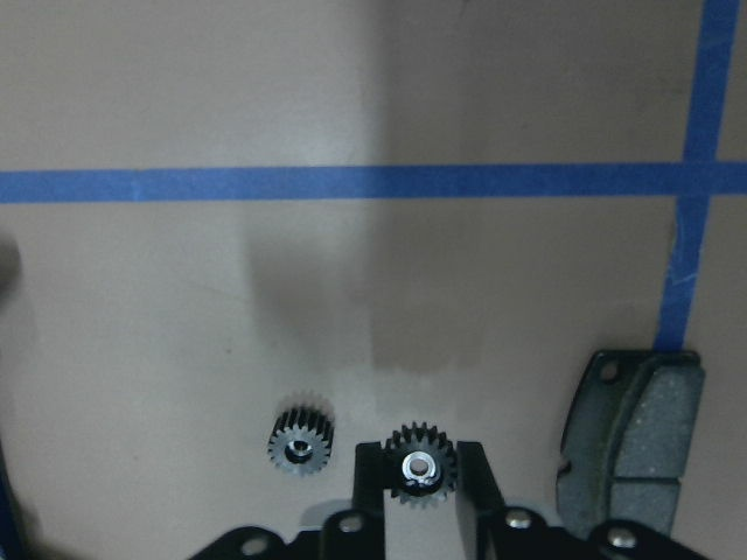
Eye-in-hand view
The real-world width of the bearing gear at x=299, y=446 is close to 2 cm.
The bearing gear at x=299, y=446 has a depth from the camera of 19 cm.
